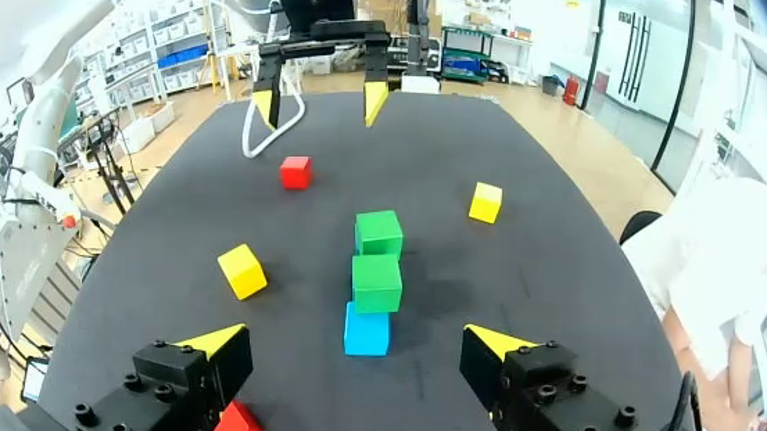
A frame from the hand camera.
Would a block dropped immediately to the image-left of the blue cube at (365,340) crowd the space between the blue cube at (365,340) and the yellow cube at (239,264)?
yes

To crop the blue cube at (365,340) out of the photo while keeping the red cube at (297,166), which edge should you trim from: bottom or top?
bottom

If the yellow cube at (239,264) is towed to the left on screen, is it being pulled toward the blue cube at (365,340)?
no

